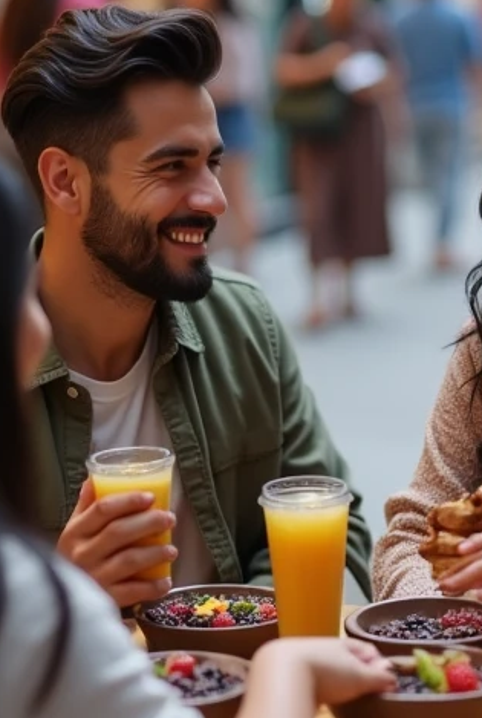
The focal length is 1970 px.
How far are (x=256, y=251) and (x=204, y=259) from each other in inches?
392

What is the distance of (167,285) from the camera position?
9.85 feet

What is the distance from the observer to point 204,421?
10.2ft

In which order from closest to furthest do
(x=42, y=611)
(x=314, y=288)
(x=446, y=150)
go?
(x=42, y=611) < (x=314, y=288) < (x=446, y=150)

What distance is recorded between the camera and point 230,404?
10.3ft

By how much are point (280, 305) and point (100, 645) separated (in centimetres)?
929

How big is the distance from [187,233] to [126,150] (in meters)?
0.16

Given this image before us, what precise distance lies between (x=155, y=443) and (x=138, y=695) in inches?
51.9

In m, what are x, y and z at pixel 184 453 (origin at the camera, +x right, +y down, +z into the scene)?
(-0.09, 0.15, 3.05)

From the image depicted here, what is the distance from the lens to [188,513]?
120 inches

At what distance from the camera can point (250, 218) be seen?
1087 centimetres

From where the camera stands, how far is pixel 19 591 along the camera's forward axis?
172 cm

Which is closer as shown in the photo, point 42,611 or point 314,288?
point 42,611

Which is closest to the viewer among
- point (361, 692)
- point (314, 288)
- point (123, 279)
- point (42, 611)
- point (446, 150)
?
point (42, 611)

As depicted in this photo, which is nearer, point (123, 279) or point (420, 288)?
point (123, 279)

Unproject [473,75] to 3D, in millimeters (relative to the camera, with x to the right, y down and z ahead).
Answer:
(2112, -2568, 17696)

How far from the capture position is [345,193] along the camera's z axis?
1038 cm

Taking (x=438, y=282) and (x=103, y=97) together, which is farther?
(x=438, y=282)

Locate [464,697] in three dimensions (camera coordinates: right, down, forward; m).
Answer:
(0.24, 0.37, 2.17)

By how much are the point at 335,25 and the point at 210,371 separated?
7410 mm

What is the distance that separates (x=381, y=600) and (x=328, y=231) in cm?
762

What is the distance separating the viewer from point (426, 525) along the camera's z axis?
9.63 ft

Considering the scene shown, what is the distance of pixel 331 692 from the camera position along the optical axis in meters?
2.17
